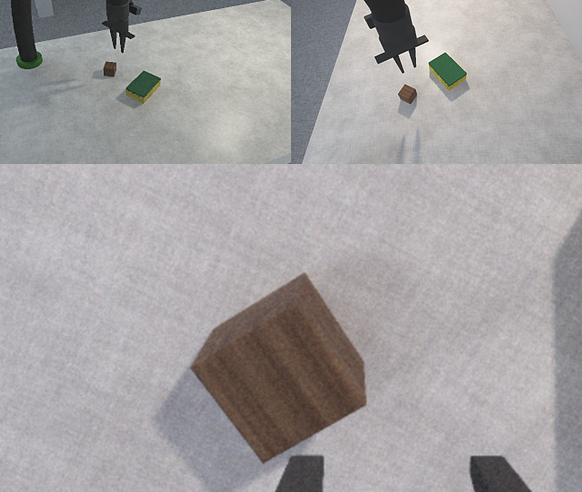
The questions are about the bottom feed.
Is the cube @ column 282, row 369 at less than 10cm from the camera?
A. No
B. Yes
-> A
